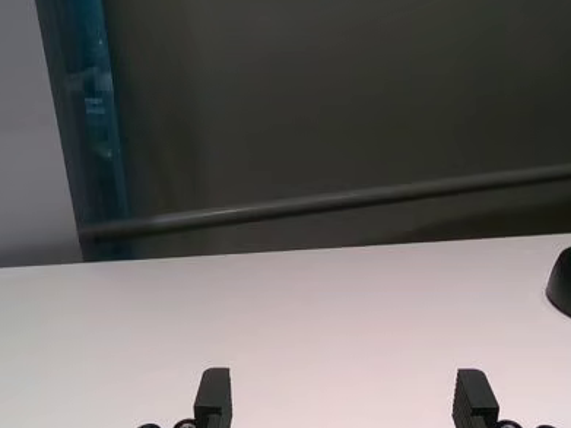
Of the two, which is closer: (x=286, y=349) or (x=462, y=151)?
(x=286, y=349)

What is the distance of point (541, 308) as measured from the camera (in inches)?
16.06

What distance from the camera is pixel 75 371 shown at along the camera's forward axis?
36.5 cm

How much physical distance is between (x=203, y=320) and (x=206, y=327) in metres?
0.011

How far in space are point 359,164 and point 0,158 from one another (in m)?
0.579

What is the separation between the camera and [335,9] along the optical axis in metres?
0.852

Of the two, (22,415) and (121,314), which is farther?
(121,314)

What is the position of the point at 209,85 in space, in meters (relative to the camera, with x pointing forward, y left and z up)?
(0.856, 0.111, 0.189)

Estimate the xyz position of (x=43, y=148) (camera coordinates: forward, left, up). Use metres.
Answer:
(0.477, 0.197, 0.053)

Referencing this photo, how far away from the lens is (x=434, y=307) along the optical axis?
42.0cm

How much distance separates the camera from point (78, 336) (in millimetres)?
406

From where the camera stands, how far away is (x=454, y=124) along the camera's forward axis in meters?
0.941

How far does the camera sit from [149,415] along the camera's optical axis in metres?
0.318

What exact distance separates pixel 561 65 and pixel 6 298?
0.891 m

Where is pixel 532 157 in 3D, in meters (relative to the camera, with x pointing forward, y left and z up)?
(0.984, -0.433, 0.100)

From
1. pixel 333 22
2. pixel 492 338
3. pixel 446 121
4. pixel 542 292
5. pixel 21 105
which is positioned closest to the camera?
pixel 492 338

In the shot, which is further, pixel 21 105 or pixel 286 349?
pixel 21 105

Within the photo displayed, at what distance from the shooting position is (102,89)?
837 mm

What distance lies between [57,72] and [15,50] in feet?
0.150

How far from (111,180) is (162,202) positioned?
82mm

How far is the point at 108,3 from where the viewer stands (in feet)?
2.648

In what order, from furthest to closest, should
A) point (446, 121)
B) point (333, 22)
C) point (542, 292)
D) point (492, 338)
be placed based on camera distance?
point (446, 121)
point (333, 22)
point (542, 292)
point (492, 338)

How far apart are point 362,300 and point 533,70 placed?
0.682 meters
